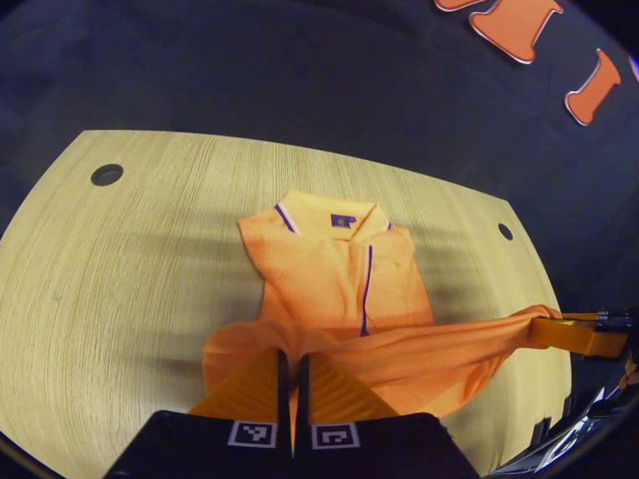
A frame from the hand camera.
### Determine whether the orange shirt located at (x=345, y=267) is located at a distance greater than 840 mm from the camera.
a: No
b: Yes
a: No

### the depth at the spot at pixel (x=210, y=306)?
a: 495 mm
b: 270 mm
b: 270 mm

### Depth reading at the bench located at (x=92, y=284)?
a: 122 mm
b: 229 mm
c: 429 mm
b: 229 mm

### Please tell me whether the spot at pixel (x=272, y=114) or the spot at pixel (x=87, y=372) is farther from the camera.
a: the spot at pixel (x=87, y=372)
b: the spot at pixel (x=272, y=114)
b: the spot at pixel (x=272, y=114)

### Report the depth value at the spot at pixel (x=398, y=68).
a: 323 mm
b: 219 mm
a: 323 mm

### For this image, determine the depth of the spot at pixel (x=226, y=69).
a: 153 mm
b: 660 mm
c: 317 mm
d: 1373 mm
c: 317 mm

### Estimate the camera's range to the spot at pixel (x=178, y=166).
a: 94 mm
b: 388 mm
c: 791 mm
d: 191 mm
b: 388 mm

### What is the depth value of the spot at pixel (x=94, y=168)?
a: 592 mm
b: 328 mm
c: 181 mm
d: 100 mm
b: 328 mm

